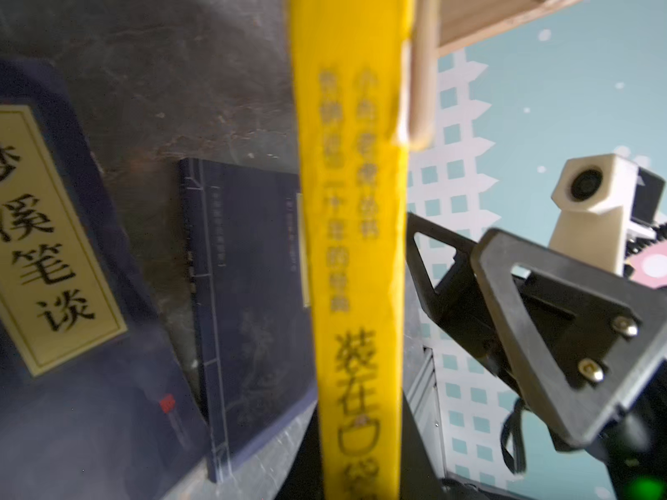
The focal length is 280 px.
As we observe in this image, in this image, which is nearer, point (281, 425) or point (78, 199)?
point (78, 199)

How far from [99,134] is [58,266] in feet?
0.210

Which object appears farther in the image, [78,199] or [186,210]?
[186,210]

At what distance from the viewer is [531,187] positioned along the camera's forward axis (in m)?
0.432

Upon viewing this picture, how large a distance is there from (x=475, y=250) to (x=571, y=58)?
492 millimetres

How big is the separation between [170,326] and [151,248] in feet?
0.137

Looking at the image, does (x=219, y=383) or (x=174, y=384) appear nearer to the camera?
(x=174, y=384)

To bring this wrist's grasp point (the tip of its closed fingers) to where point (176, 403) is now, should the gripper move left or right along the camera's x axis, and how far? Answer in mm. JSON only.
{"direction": "left", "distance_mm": 88}

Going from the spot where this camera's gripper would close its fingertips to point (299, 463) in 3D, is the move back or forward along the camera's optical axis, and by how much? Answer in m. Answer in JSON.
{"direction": "back", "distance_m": 0.032}

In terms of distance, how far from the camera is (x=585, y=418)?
9.5 centimetres

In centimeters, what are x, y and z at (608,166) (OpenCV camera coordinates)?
(15.7, -4.5, 14.2)

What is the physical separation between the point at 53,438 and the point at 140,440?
31 millimetres

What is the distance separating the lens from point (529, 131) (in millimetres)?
421

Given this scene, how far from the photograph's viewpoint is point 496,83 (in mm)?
436

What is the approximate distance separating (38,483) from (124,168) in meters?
0.126

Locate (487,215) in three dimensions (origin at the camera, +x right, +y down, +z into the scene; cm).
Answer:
(28.0, -5.9, 47.8)

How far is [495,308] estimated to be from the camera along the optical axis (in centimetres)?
10.1

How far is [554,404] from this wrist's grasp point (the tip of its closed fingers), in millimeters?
73

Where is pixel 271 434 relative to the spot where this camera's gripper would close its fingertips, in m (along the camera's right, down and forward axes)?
(-0.052, 0.074, 0.112)

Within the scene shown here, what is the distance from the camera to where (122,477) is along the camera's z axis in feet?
0.449

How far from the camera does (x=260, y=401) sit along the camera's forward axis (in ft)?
0.656

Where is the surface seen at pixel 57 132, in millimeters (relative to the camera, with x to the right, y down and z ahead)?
(-111, -45, 125)

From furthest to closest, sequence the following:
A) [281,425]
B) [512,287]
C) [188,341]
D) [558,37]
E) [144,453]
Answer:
[558,37]
[281,425]
[188,341]
[144,453]
[512,287]

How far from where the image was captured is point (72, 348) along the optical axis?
0.127 m

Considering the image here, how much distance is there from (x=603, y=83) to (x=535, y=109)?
3.46 inches

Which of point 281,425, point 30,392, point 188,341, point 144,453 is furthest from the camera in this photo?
point 281,425

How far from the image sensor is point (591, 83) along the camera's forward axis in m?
0.369
